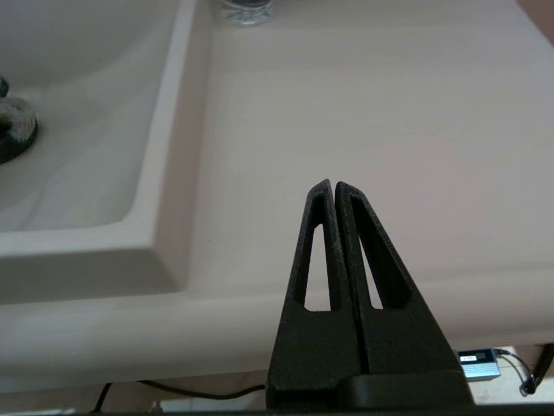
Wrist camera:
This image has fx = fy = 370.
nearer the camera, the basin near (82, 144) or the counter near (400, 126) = counter
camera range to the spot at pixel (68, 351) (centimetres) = 23.1
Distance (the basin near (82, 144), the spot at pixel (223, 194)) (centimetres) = 18.3
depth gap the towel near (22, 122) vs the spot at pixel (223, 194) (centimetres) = 10.8
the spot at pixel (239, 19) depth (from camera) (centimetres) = 41.2
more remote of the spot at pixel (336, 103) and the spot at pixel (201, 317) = spot at pixel (336, 103)
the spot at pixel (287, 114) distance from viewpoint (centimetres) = 33.5
